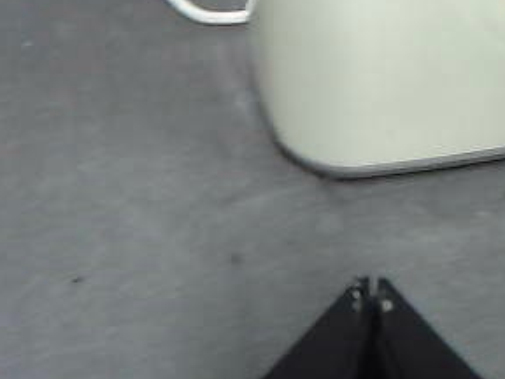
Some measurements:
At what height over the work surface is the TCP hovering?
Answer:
21.4 cm.
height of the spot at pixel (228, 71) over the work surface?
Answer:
0.0 cm.
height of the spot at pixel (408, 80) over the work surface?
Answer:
8.2 cm.
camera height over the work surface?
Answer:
33.0 cm.
